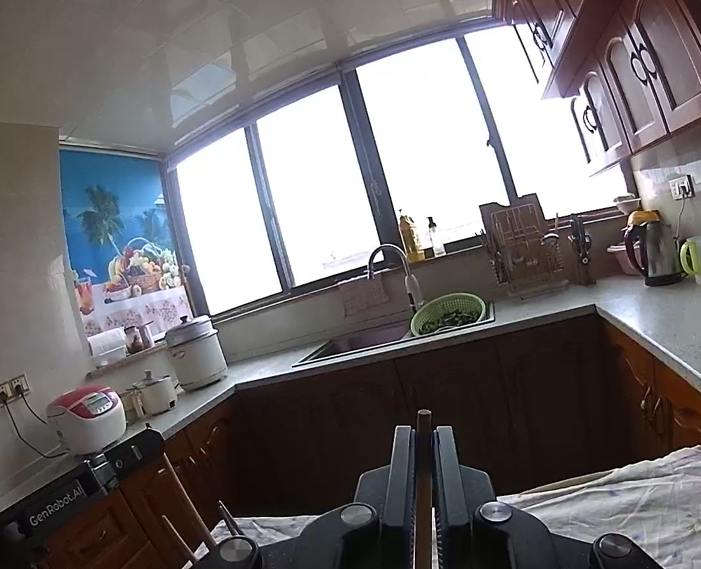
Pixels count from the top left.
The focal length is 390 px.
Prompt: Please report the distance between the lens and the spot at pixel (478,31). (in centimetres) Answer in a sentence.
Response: The spot at pixel (478,31) is at a depth of 179 cm.

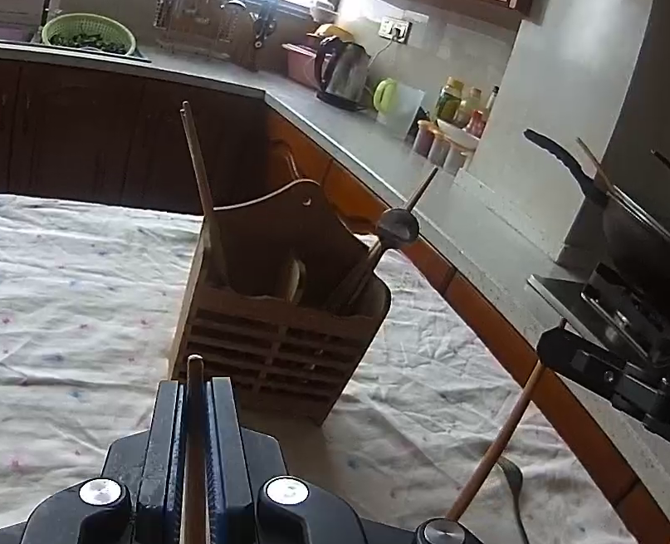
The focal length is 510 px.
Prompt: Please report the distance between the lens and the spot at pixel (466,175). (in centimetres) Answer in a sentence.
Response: The spot at pixel (466,175) is at a depth of 123 cm.

